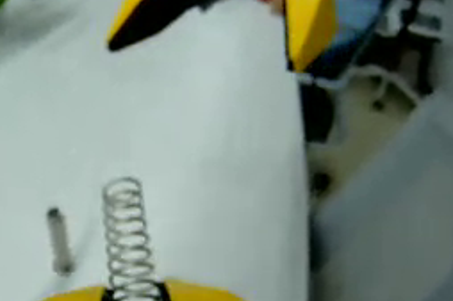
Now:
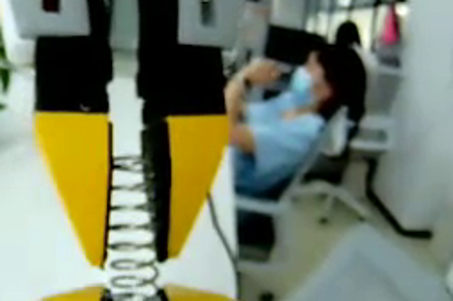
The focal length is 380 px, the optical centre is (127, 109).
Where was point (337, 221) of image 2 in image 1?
[391, 107]
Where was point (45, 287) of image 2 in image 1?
[107, 158]
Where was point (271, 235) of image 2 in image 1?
[331, 116]
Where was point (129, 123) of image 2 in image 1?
out of view
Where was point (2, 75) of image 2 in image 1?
out of view
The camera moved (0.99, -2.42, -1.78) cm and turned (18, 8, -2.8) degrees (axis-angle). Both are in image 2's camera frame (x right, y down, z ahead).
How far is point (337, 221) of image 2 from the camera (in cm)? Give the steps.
Match in image 1: (391, 107)
Lens distortion: too large to triangulate
Estimated depth ≈ 208.5 cm
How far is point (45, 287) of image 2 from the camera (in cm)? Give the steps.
Match in image 1: (107, 158)
Lens distortion: too large to triangulate
Estimated depth ≈ 35.0 cm
